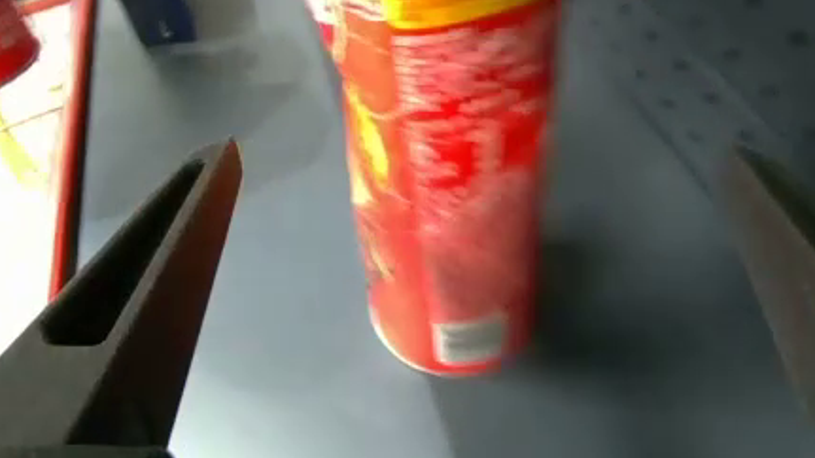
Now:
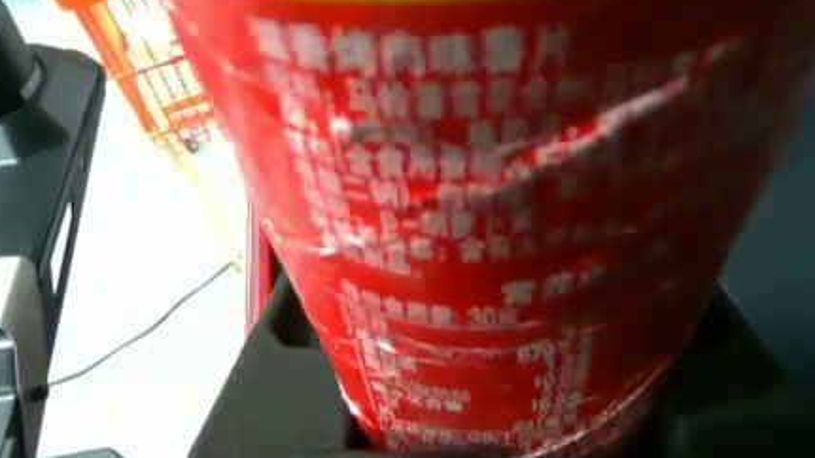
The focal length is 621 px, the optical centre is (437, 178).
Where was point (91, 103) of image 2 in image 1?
out of view
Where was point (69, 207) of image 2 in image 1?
out of view
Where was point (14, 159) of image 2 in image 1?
out of view
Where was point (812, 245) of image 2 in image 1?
hidden
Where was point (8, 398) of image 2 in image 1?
out of view
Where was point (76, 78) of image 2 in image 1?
out of view
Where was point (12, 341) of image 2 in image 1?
out of view
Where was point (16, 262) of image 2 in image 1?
out of view
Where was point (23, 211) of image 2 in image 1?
out of view
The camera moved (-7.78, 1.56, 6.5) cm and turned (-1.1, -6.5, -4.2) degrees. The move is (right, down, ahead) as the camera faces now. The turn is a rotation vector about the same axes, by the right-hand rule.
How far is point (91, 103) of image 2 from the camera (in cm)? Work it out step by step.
Same point in image 1: out of view, so can't triangulate
Depth by eye: about 47.9 cm
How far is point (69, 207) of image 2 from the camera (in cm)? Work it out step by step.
Same point in image 1: out of view, so can't triangulate
Depth by eye: about 43.1 cm
